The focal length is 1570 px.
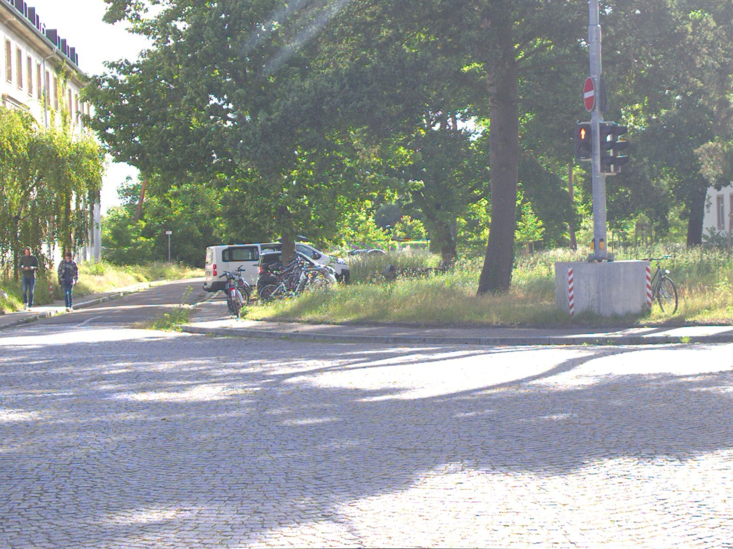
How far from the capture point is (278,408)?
14889mm

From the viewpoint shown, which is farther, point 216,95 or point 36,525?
point 216,95

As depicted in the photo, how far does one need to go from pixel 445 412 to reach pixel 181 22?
32666 millimetres

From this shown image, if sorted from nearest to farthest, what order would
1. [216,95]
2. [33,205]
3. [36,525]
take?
[36,525] < [216,95] < [33,205]

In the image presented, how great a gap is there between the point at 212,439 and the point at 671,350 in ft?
32.7

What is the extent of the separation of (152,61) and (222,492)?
38917mm

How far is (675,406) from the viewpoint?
47.0 feet

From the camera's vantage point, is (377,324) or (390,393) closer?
(390,393)

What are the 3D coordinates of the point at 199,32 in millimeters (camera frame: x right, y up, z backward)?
(-4720, 6805, -44376)

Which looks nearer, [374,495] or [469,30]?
[374,495]

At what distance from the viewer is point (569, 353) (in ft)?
66.6

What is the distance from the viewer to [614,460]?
1083 centimetres

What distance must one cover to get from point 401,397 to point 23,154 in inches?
1676

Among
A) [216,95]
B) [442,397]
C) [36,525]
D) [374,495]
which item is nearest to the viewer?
[36,525]

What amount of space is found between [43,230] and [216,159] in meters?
13.1

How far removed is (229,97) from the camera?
44.4 metres

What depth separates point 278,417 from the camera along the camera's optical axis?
46.0ft

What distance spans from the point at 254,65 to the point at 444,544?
123 ft

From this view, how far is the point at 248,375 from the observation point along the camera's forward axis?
18568 mm

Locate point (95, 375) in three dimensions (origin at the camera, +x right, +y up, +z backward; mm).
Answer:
(-3318, -1228, -19229)

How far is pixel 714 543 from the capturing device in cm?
783

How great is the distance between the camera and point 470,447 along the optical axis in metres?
11.7

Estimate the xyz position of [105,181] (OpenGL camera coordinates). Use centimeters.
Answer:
(-955, 339, -5751)
